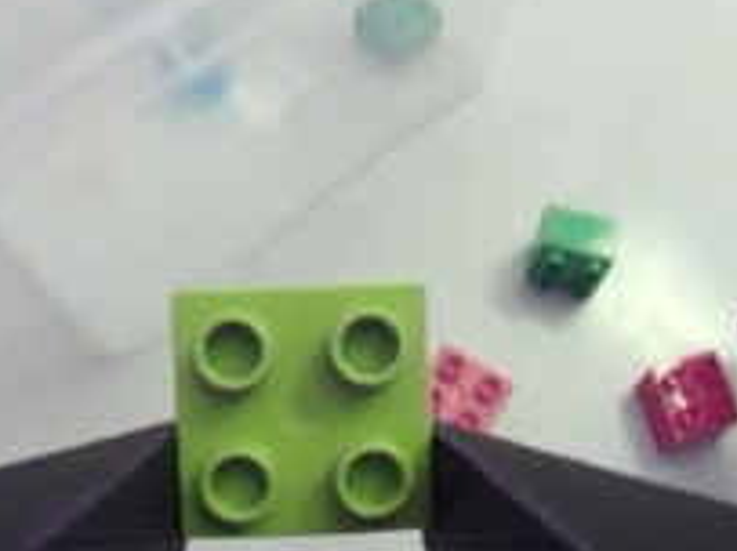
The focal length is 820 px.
> Farther one, the lime brick near (306, 400) or the spot at pixel (528, 270)?
the spot at pixel (528, 270)
> What's the camera depth reading for the spot at pixel (477, 103), in meters?
roughly 0.39 meters
> Need the closer of the spot at pixel (513, 378) and the spot at pixel (255, 375) to the camera.
the spot at pixel (255, 375)
> What's farther from the viewpoint: the spot at pixel (99, 342) or the spot at pixel (208, 328)?
the spot at pixel (99, 342)
